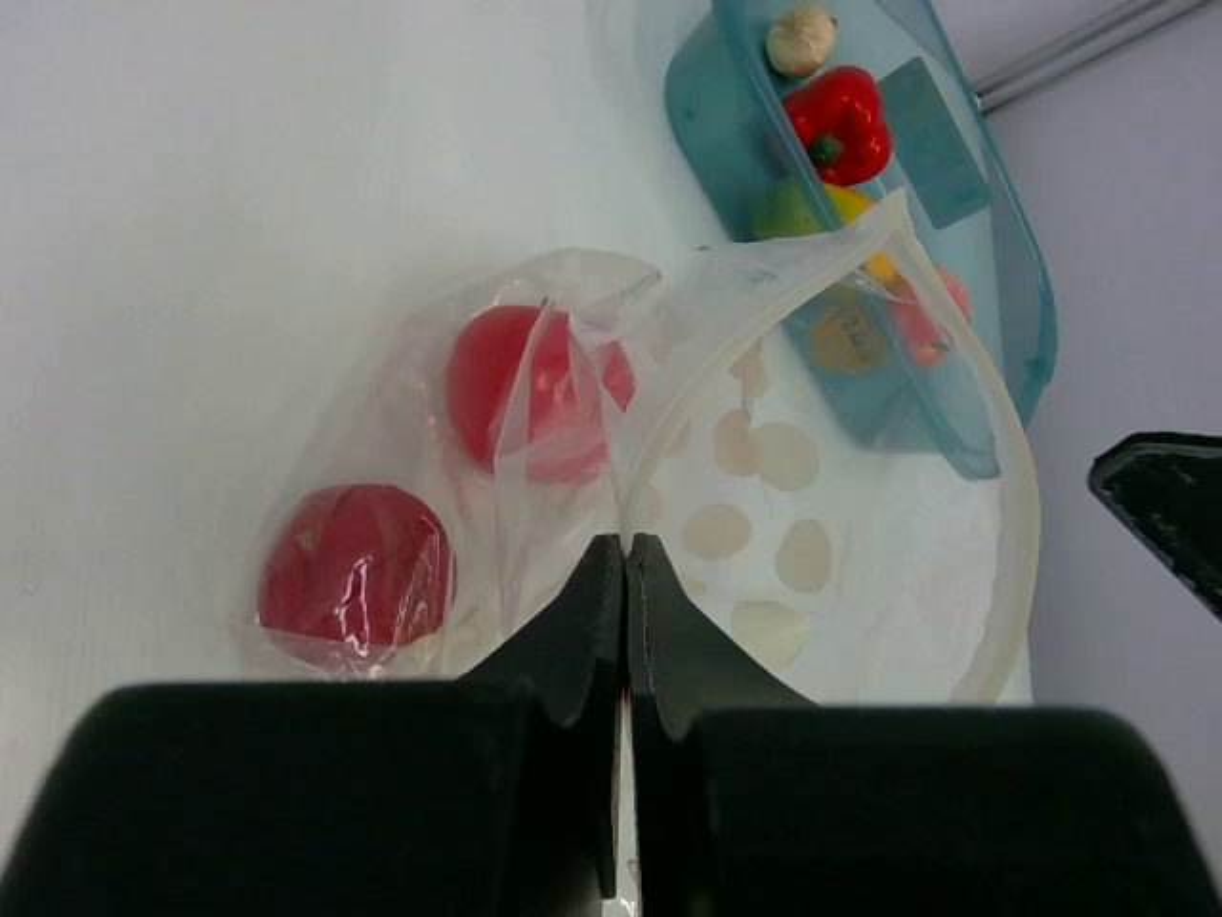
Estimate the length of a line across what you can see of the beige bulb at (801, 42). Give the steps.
Real span ≈ 4.6 cm
Edge pixels: (766, 42), (835, 42)
Apparent span = 835 − 766 = 69 px
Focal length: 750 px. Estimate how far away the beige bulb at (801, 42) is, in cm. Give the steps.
Distance from the camera = focal length × real span ÷ apparent span = 750 × 4.6 ÷ 69 = 50.0 cm
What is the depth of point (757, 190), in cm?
43.1
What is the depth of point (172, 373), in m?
0.26
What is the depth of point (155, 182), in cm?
26.8
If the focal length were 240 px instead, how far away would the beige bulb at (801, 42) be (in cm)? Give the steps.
Distance from the camera = focal length × real span ÷ apparent span = 240 × 4.6 ÷ 69 = 16.0 cm
